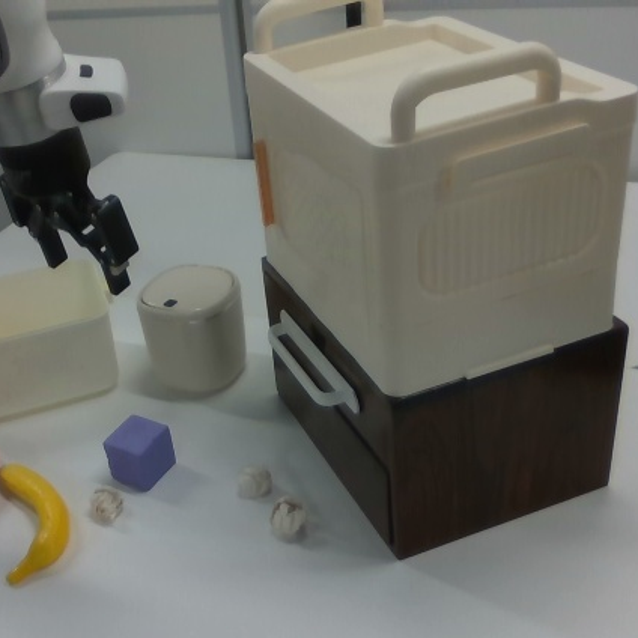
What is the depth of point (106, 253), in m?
0.824
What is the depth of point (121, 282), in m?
0.846
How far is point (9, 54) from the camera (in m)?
0.695
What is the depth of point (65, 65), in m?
0.750
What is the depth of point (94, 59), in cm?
76.9
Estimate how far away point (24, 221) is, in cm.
88.8
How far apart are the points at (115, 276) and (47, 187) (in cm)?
10.7
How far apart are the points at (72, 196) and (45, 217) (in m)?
0.063
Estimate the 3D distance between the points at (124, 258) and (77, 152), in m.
0.099
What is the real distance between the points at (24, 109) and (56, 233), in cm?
19.0
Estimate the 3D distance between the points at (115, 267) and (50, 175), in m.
0.105
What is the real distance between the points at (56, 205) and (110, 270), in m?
0.075
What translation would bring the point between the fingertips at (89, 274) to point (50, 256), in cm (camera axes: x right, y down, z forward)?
-4.0, -1.9, 1.2
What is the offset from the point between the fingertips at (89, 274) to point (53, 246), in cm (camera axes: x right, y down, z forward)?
-3.7, -2.9, 1.1
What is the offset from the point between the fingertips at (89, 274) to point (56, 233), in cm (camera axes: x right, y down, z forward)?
-3.4, -4.1, 0.8
